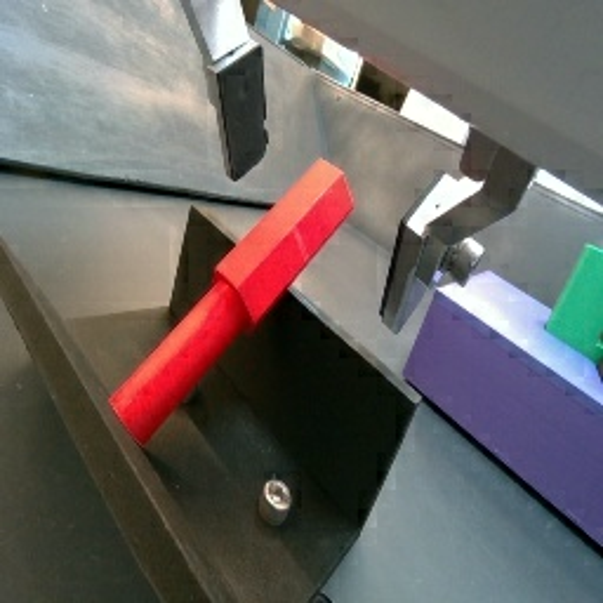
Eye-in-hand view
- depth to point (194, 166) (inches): 14.3
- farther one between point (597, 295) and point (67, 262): point (597, 295)
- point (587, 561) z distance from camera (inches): 7.2
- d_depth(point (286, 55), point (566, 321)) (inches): 11.7
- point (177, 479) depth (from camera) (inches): 4.5
